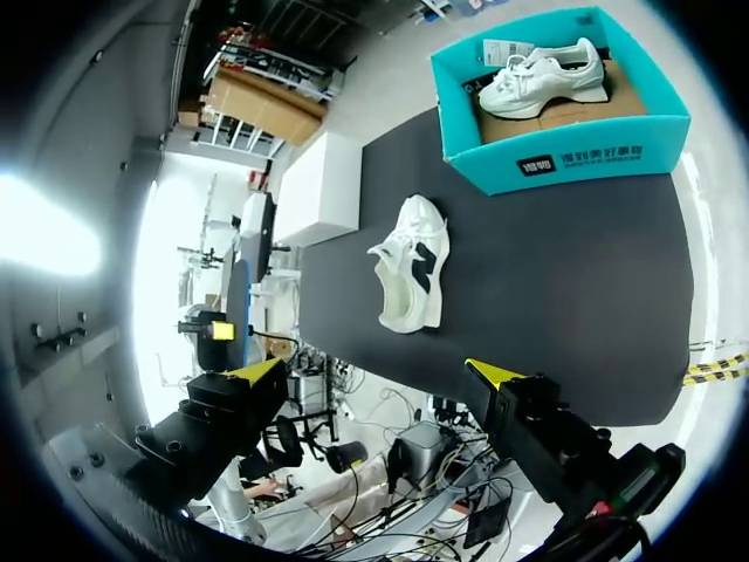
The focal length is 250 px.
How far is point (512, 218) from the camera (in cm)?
39.2
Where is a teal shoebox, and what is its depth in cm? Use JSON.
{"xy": [557, 137], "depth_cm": 20.8}
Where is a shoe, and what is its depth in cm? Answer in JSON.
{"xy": [414, 251], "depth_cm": 46.5}
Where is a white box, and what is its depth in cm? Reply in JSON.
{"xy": [321, 186], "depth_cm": 64.6}
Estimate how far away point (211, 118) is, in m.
3.065
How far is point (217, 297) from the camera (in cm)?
362.9
